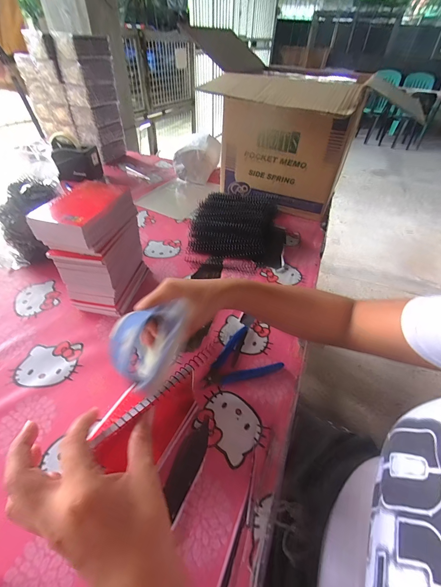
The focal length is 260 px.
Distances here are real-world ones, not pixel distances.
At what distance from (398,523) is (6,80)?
2.218 m

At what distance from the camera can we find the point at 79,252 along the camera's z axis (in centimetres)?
36.8

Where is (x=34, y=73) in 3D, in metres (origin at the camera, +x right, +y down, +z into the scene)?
(-0.599, -0.713, 0.847)

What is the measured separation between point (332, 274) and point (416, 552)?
1.886 meters

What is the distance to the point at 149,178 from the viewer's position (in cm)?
87.0

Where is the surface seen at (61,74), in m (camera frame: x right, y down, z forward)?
(-0.488, -0.677, 0.808)

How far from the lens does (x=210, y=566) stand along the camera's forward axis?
24.0 cm

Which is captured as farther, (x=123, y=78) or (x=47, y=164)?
(x=123, y=78)

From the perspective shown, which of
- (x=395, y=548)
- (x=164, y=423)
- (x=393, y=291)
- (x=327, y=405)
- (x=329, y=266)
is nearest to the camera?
(x=395, y=548)

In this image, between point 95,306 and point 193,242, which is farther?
point 193,242

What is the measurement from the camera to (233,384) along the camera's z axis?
14.41 inches

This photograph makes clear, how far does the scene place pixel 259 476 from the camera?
0.947ft

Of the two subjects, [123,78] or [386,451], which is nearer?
[386,451]

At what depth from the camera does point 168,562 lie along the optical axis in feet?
0.561

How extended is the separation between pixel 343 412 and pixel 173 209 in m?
1.188

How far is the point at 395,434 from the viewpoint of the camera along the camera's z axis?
0.766ft

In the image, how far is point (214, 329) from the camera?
0.436 meters

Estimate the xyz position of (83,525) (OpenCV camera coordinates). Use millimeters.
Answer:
(-83, 141, 159)

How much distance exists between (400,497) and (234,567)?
0.532 feet

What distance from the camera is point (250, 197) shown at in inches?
24.61

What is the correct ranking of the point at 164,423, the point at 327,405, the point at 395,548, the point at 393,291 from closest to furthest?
the point at 395,548, the point at 164,423, the point at 327,405, the point at 393,291

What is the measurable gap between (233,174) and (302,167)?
0.186m

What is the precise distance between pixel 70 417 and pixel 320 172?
69.2 cm
